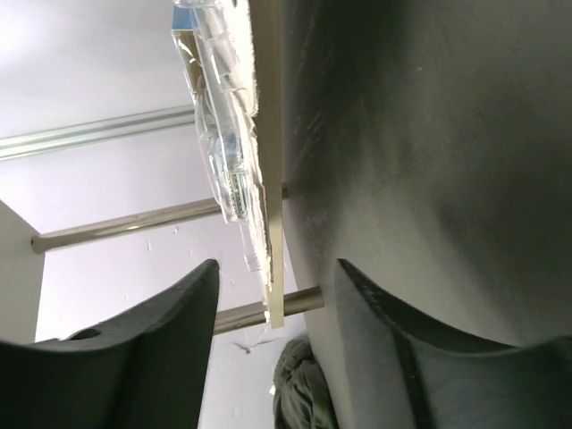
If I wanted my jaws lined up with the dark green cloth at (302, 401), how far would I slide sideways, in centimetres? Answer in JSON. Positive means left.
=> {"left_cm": -2.8}
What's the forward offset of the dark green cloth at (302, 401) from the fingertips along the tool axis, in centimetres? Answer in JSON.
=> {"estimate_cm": 4.0}
